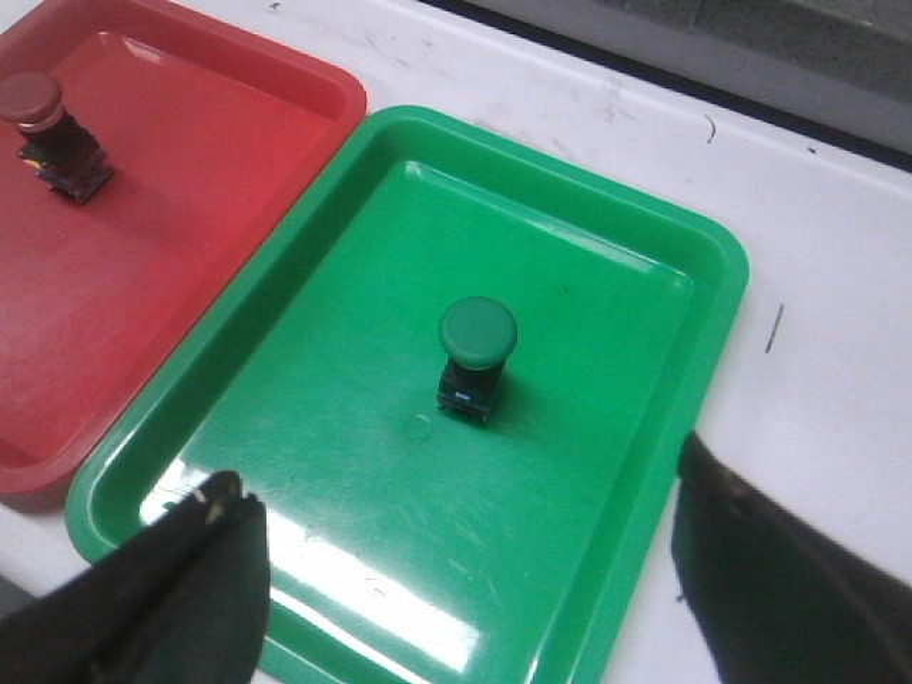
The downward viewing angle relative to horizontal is 61°.
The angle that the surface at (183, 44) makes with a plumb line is 19°.
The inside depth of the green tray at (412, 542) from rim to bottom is 3 cm.
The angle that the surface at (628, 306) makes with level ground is 1°.
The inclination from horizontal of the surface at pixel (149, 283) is 1°.
